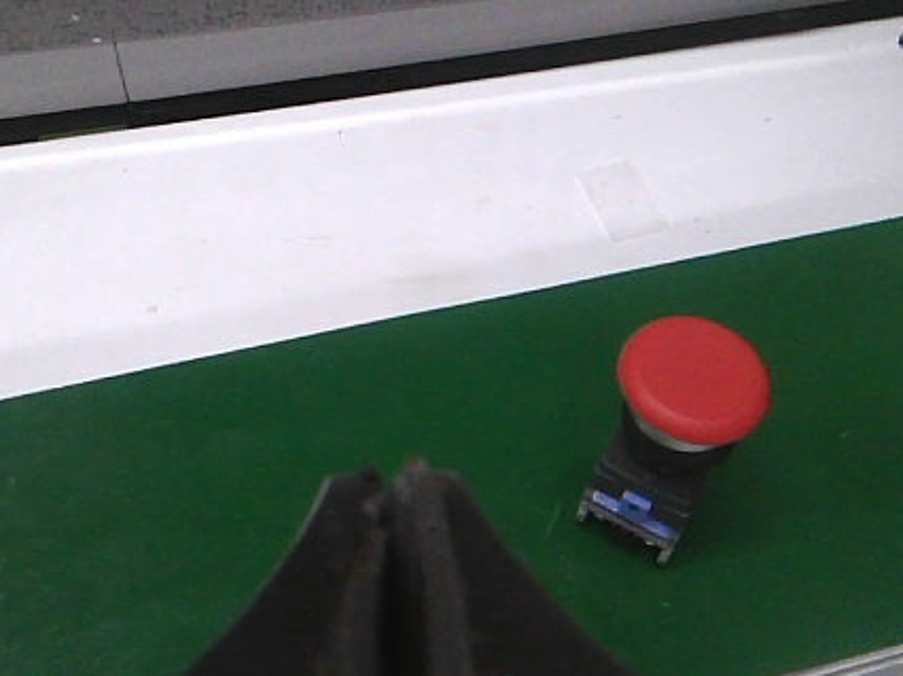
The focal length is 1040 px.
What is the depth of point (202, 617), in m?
0.30
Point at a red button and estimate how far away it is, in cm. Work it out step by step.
Pixel: (696, 382)
Endpoints: (626, 346), (765, 415)
Apparent span = √((765 − 626)² + (415 − 346)²) = 155 px
Actual span ≈ 3.6 cm
Depth = focal length × actual span / apparent span = 1040 × 3.6 / 155 = 24.2 cm
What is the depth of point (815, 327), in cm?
36.3
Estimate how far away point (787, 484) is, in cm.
32.6
